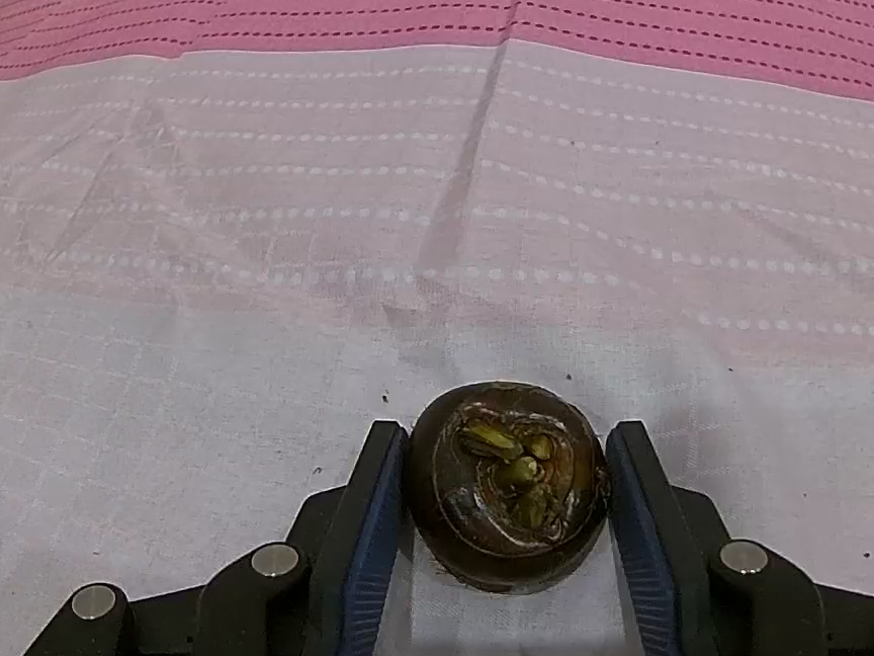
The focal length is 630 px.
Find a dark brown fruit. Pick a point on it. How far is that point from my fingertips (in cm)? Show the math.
Where the fingertips would meet: at (512, 454), depth ≈ 12.9 cm
Dark brown fruit: at (507, 471), depth ≈ 9.6 cm
Forward = object depth − fingertip depth = 9.6 − 12.9 = -3.3 cm
Right of the fingertips ≈ -0.1 cm
Down from the fingertips ≈ -0.7 cm
Straight-line distance = √(forward² + right² + down²) = √((-3.3)² + (-0.1)² + (-0.7)²) = 3.4 cm
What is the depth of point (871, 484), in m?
0.116
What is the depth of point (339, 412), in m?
0.130
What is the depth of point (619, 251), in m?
0.158
